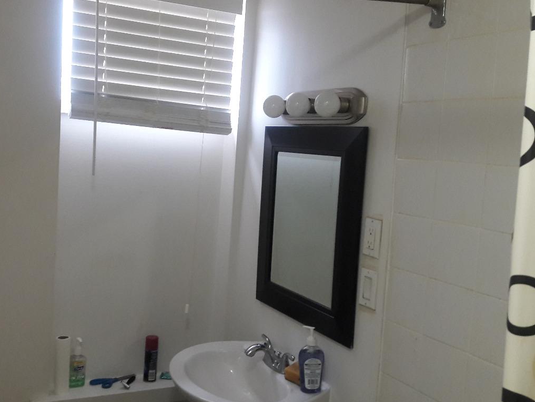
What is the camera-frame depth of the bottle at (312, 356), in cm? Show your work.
Opposite edges: (311, 326), (311, 394)
Physical span across the view ≈ 21.6 cm
Apparent span = 394 - 326 = 68 px
Focal length ≈ 610 px
Distance from the camera = focal length · physical span / apparent span = 610 · 21.6 / 68 = 193.8 cm
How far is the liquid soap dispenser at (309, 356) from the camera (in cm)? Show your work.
Opposite edges: (310, 326), (310, 393)
Physical span across the view ≈ 21.5 cm
Apparent span = 393 - 326 = 67 px
Distance from the camera = focal length · physical span / apparent span = 610 · 21.5 / 67 = 195.7 cm
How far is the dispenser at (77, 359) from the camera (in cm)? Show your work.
Opposite edges: (79, 337), (76, 388)
Physical span across the view ≈ 20.0 cm
Apparent span = √((79 - 76)² + (388 - 337)²) = 51 px
Distance from the camera = focal length · physical span / apparent span = 610 · 20.0 / 51 = 239.2 cm
